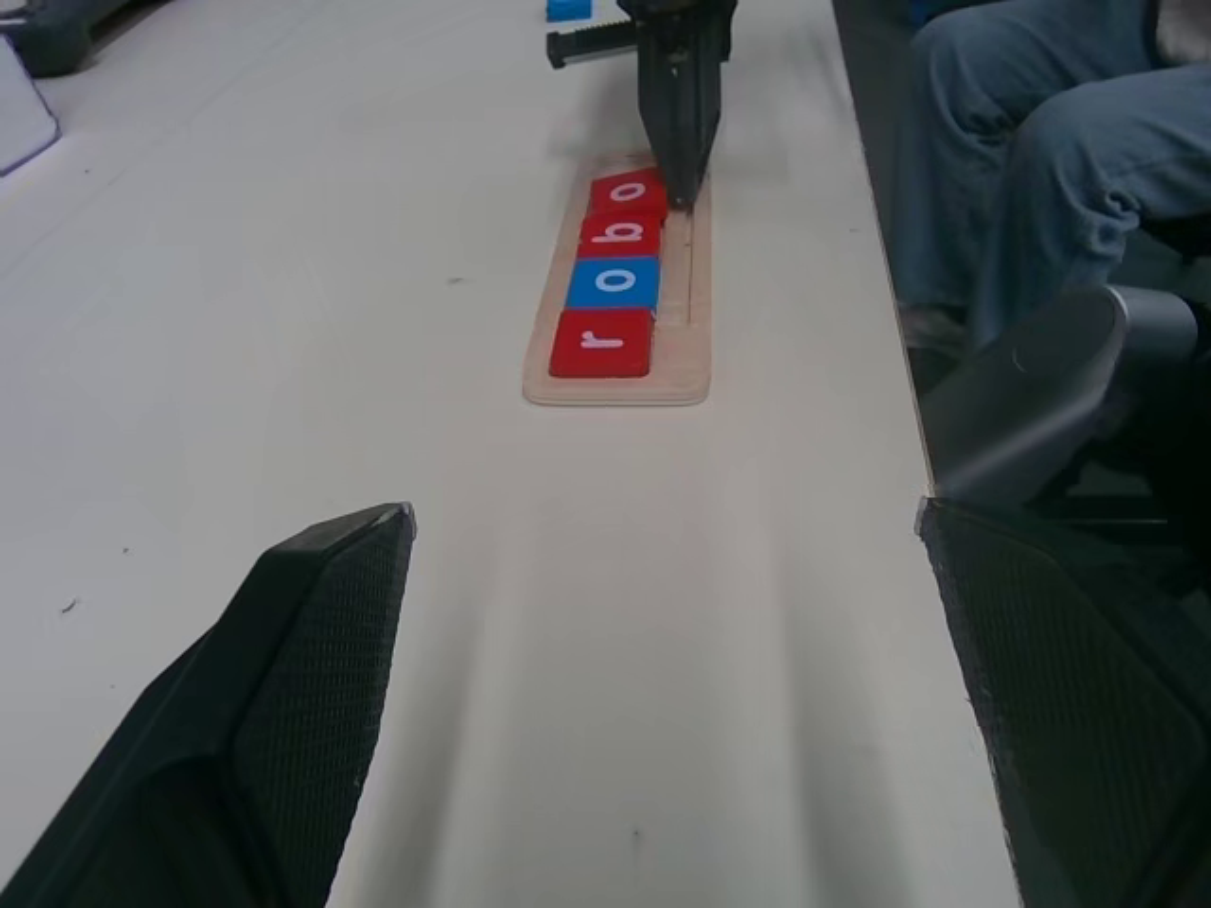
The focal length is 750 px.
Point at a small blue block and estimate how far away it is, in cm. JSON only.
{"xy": [602, 282], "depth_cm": 25.7}
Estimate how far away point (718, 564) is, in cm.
18.0
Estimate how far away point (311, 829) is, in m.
0.069
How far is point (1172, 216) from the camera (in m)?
0.821
